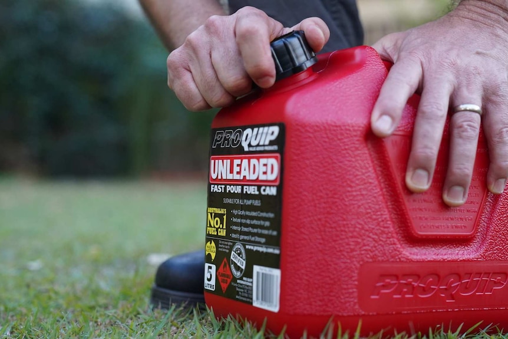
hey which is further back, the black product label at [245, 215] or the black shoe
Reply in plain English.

Measured from the camera, the farther of the black product label at [245, 215] and the black shoe is the black shoe.

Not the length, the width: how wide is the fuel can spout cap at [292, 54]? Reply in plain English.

The width across the fuel can spout cap at [292, 54] works out to 0.043 m.

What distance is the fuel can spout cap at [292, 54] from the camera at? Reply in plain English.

The camera sees the fuel can spout cap at [292, 54] at a depth of 0.637 m.

